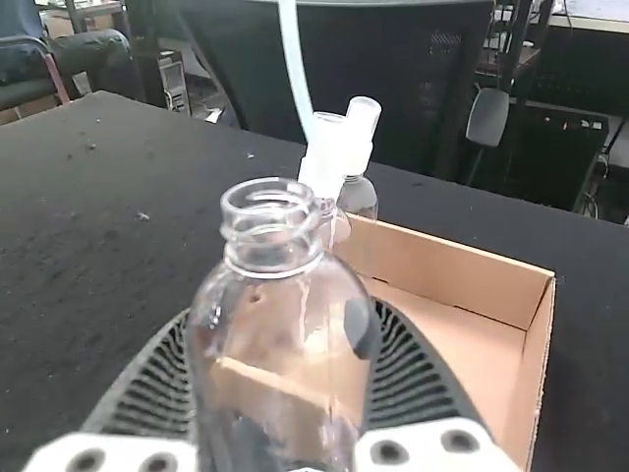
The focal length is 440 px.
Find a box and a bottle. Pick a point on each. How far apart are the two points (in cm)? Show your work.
Box: at (479, 304), depth ≈ 34.7 cm
Bottle: at (285, 334), depth ≈ 10.5 cm
Difference across the image ≈ 14.2 cm
Depth difference = 34.7 - 10.5 = 24.2 cm
Total distance = √(difference across the image² + depth difference²) = √(14.2² + 24.2²) = 28.1 cm
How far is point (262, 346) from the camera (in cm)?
10.4
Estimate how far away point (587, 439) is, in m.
0.265
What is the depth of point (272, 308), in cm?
10.5
